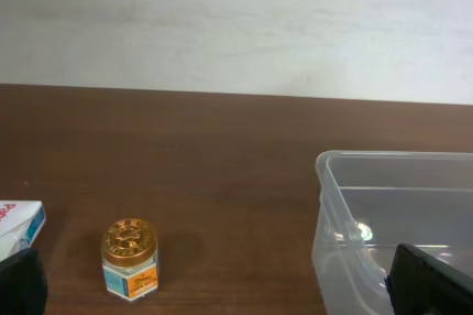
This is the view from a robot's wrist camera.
Which way should the gold lid slide to reach the nearer side edge of the photo, right or left? left
Would the gold lid have to move leftward in the picture to reach its centre? no
